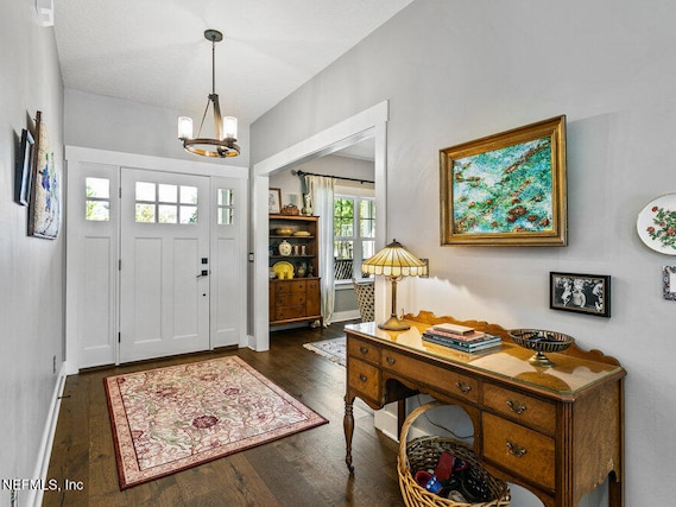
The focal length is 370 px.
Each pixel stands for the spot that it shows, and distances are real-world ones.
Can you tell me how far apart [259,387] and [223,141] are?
213 centimetres

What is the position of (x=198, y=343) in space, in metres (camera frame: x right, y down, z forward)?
(-1.68, 1.09, 4.44)

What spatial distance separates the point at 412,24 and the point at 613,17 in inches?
48.9

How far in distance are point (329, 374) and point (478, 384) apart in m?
2.38

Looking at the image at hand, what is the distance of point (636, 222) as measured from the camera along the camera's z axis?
148 cm

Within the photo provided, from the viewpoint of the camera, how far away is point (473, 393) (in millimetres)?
1529

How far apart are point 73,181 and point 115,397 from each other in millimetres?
2216

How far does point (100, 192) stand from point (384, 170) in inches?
123

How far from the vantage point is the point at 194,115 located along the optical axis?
4.42 metres

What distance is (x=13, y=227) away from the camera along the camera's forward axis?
142cm

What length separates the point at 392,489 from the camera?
1.98 metres

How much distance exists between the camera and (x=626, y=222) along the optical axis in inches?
59.2

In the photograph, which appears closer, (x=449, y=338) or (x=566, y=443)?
(x=566, y=443)

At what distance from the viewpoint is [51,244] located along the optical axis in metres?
2.67

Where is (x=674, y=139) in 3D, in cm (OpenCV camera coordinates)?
(125, -42, 139)

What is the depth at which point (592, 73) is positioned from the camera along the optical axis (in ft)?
5.27

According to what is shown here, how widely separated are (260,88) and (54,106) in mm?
1765

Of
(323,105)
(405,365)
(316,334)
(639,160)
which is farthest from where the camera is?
(316,334)

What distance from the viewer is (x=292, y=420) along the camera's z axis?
270 centimetres

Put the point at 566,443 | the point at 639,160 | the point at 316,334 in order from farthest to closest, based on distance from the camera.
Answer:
the point at 316,334 → the point at 639,160 → the point at 566,443

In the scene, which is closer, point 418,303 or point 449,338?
point 449,338

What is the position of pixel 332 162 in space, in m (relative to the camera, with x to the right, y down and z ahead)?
(-0.10, -1.52, 6.12)

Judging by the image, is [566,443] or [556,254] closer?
[566,443]
